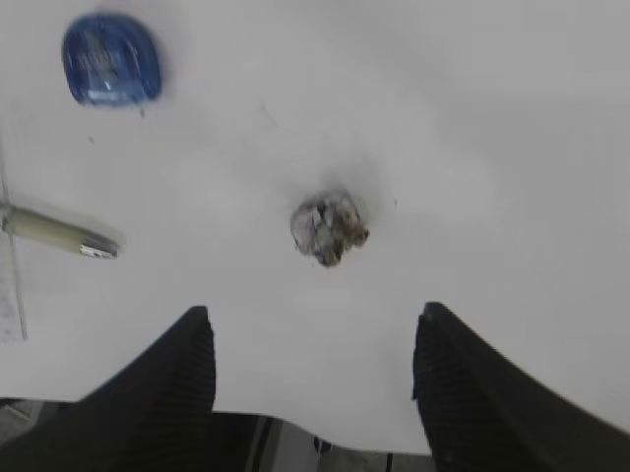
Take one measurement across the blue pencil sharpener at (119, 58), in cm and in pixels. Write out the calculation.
True span: about 3.8 cm
Opposite edges: (64, 67), (156, 52)
Apparent span = sqrt((156 - 64)^2 + (67 - 52)^2) = 93 px
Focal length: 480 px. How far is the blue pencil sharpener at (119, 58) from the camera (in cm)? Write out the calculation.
Depth = focal length * true span / apparent span = 480 * 3.8 / 93 = 19.6 cm
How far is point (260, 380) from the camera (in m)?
0.286
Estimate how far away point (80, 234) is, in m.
0.248
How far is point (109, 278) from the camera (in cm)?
26.3
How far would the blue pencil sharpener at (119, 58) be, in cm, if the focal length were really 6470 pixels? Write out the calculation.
Depth = focal length * true span / apparent span = 6470 * 3.8 / 93 = 264.4 cm
